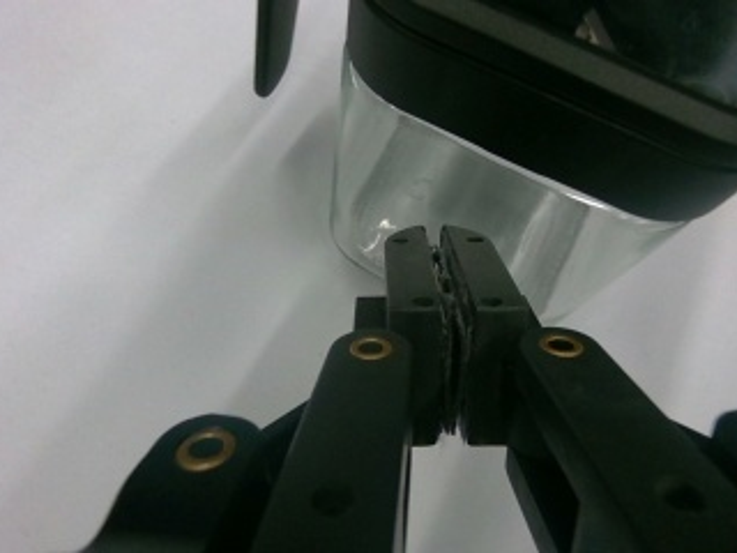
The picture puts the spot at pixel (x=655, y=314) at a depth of 15.2 centimetres.
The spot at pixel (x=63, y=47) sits 16.9 centimetres from the camera.
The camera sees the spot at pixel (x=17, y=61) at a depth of 16.6 centimetres.
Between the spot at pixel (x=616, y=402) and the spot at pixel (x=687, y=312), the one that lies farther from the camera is the spot at pixel (x=687, y=312).
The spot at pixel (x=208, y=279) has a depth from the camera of 14.4 centimetres.
